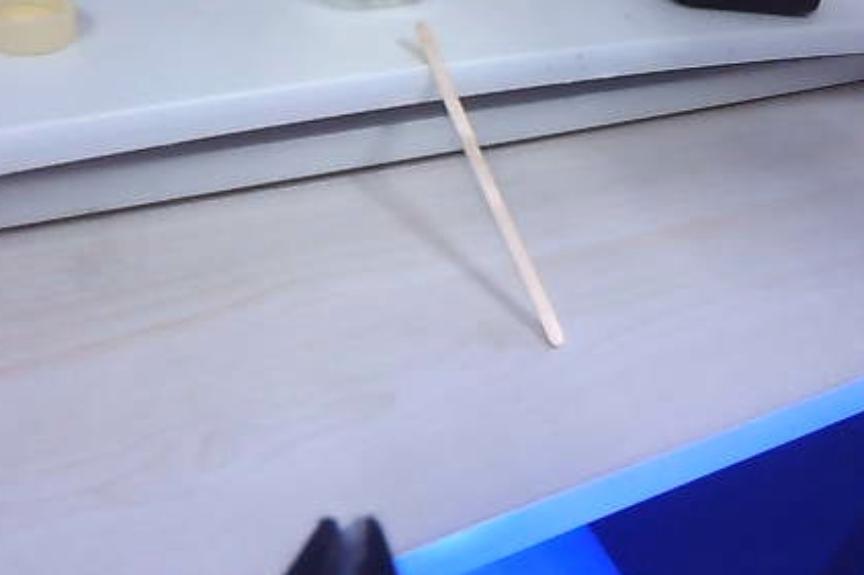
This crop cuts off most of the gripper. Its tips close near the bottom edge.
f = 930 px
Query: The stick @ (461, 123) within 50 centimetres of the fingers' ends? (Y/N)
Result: Y
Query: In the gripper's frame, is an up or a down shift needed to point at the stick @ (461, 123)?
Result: down
